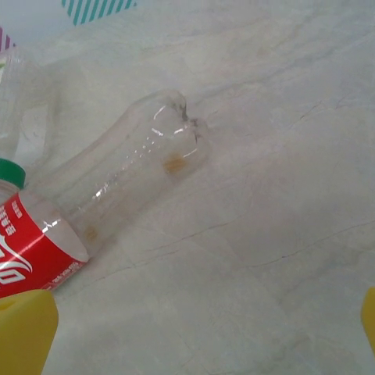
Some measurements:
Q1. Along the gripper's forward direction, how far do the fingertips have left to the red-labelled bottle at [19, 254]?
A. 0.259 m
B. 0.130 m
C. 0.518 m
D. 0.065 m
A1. D.

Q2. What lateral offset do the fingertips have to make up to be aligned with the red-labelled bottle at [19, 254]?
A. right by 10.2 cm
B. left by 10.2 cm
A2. B.

